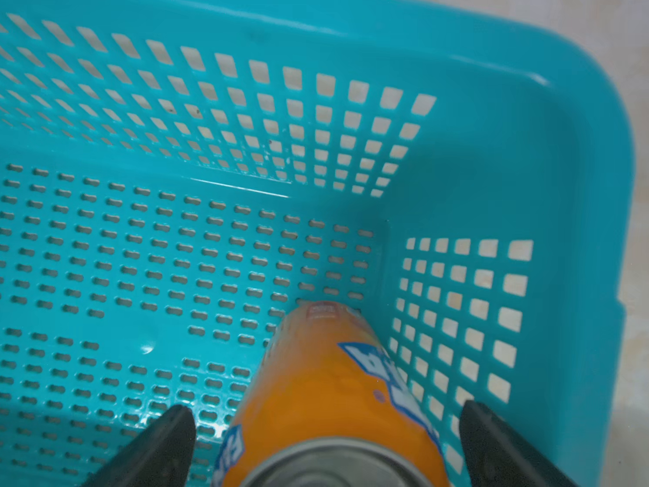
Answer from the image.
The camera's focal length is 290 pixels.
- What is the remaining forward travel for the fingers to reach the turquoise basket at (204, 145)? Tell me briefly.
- 9.6 cm more.
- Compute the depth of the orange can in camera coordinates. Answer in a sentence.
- The depth is 7.0 cm.
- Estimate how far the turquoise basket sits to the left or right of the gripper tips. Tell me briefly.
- Roughly 6.7 cm left.
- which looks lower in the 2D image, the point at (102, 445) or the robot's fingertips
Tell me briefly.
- In the 2D image, the point at (102, 445) appears lower than the robot's fingertips.
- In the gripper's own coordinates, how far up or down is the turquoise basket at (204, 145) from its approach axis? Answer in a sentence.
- It's 6.1 cm up in the gripper's frame.
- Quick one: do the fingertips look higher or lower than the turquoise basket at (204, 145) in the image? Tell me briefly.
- In the image, the fingertips appear lower than the turquoise basket at (204, 145).
